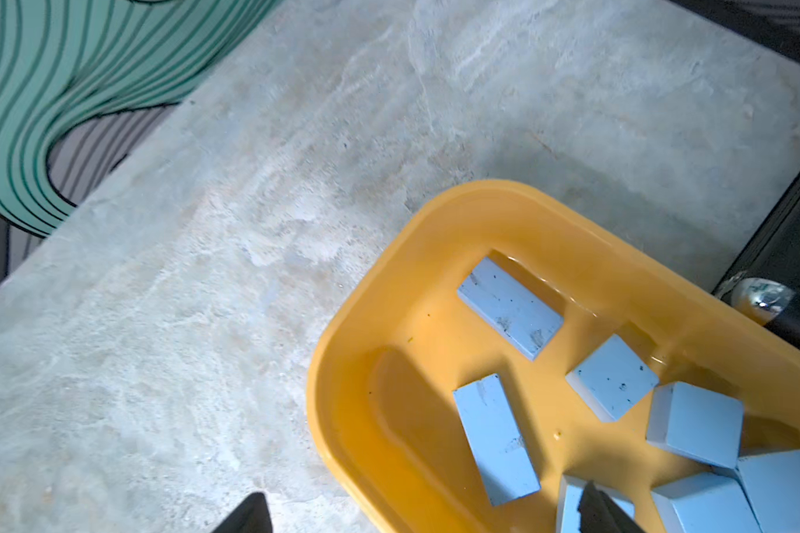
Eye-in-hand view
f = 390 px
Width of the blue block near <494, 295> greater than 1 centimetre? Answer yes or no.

Yes

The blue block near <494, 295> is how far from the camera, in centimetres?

Approx. 24 centimetres

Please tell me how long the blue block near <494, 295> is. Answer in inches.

Approx. 2 inches

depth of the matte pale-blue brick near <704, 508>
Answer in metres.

Approx. 0.18 metres

